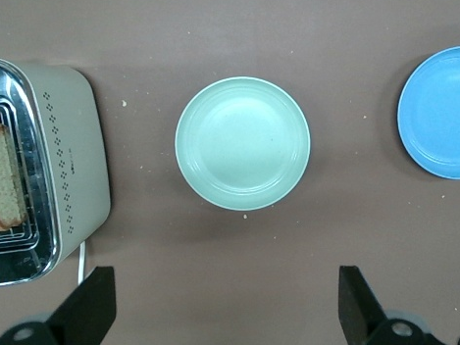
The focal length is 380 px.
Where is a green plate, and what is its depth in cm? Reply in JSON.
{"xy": [243, 135], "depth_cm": 57.7}
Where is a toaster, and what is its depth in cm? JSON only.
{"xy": [45, 104], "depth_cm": 42.4}
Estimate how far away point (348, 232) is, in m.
0.60
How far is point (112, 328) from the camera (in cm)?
61.6
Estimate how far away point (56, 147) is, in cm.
43.1
